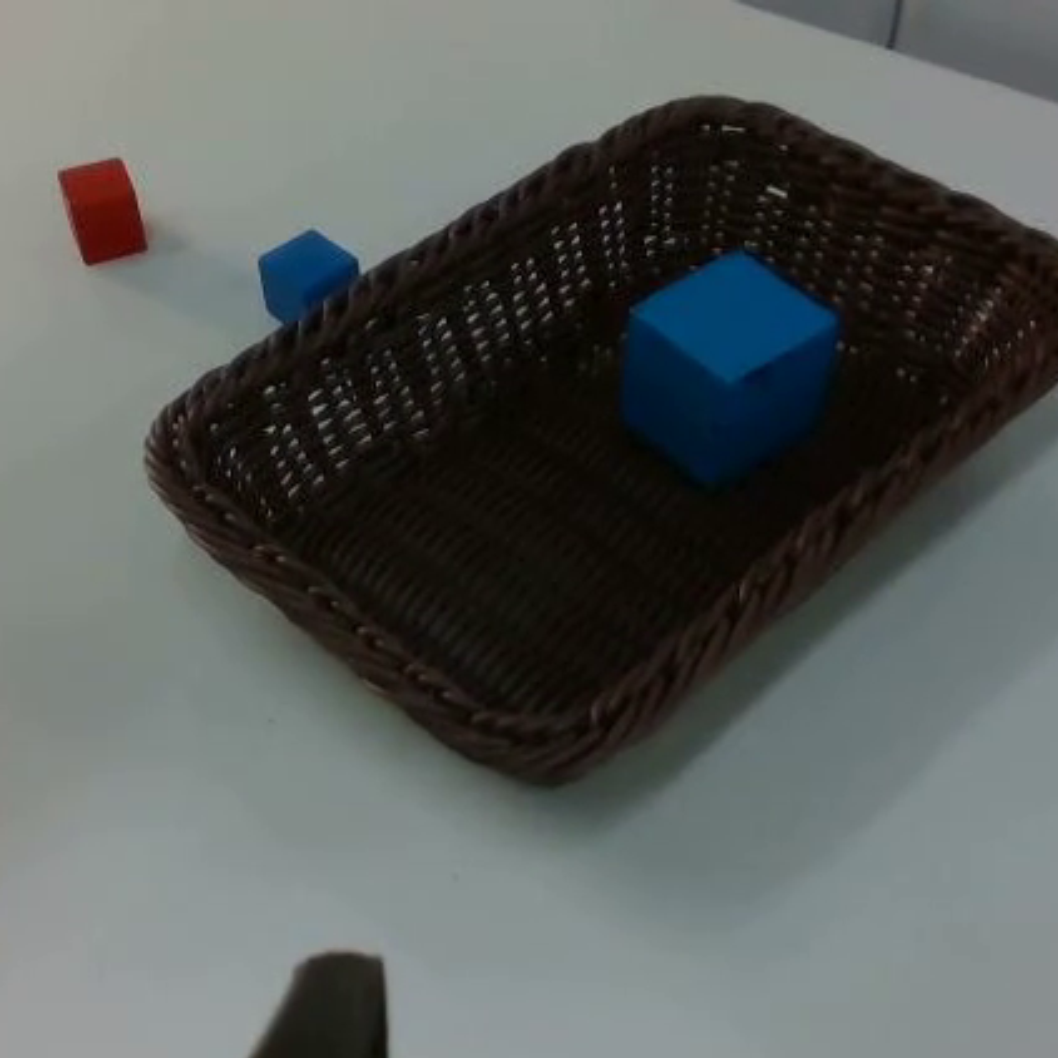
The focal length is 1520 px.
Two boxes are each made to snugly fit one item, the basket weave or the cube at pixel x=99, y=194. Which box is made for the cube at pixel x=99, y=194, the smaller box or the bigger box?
the smaller box
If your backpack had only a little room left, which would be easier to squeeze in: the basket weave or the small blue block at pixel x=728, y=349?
the small blue block
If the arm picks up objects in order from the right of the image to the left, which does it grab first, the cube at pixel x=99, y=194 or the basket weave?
the basket weave
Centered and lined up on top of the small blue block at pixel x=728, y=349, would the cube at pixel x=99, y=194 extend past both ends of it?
no
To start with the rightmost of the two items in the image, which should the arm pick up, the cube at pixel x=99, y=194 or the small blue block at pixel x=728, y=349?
the small blue block
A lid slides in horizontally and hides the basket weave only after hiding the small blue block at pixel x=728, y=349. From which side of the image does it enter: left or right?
right
